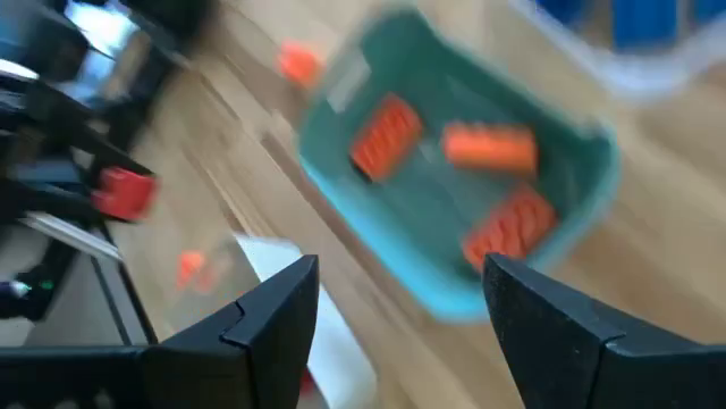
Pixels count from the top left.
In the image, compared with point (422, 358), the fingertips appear higher.
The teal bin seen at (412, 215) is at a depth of 328 millimeters.
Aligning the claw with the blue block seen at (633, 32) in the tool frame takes 169 millimeters to the right and 79 millimeters up.
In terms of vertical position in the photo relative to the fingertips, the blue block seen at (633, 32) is further up.
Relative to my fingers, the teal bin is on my right.
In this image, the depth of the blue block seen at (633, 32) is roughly 249 millimeters.
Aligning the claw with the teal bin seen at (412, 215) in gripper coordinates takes 27 millimeters to the right and 67 millimeters down.
